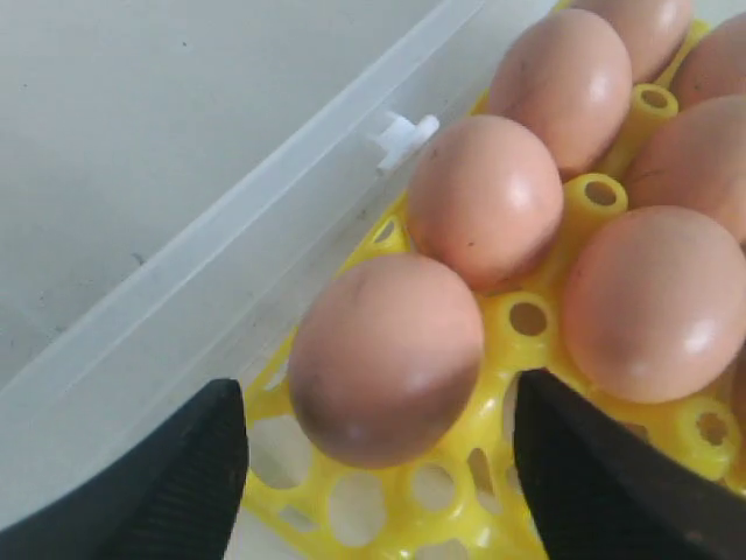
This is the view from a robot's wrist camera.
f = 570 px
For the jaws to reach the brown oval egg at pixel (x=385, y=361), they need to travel 1 mm to the right, 12 mm up and 3 mm forward.
